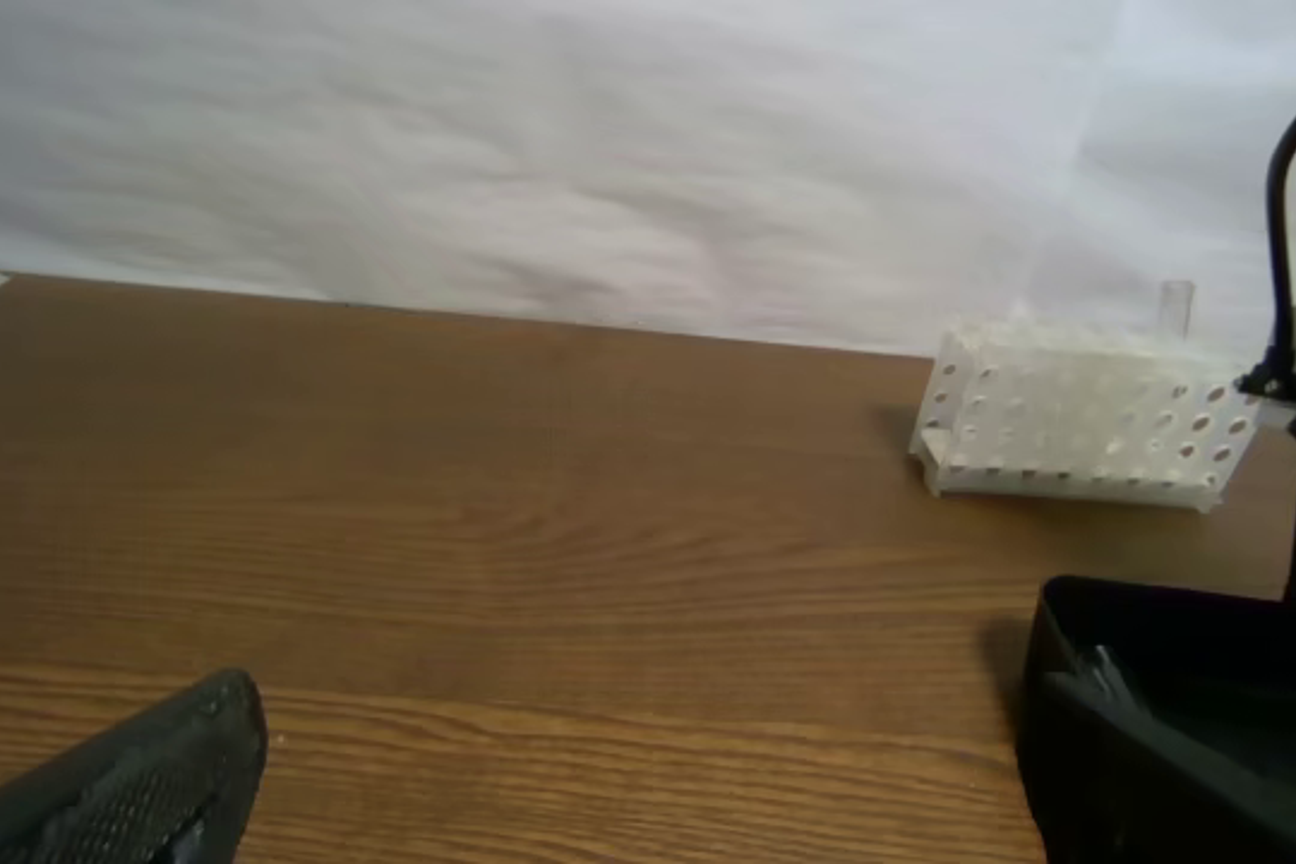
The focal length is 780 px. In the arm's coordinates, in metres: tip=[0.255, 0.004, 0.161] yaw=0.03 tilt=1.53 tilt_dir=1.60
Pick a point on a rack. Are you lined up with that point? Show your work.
Rack: at (1083, 418)
Where the gripper would land, going straight down: below the image
Gap right in the image ≈ 0.249 m
Gap up in the image ≈ 0.348 m
Image right, in the arm's axes = (cos(yaw), sin(yaw)) = (cos(0.03), sin(0.03)) = (1.000, 0.030)
Image up, in the arm's axes = (-sin(yaw), cos(yaw)) = (-0.030, 1.000)
Move = gap right × image right + gap up × image up = 0.249 × (1.000, 0.030) + 0.348 × (-0.030, 1.000) = (0.239, 0.355) m
Target = tip + move = (0.255, 0.004) + (0.239, 0.355) = (0.494, 0.359) m
Distance to move = √(0.239² + 0.355²) = 0.428 m
Lined up (within 0.02 m)? 0.428 ≥ 0.02, so no
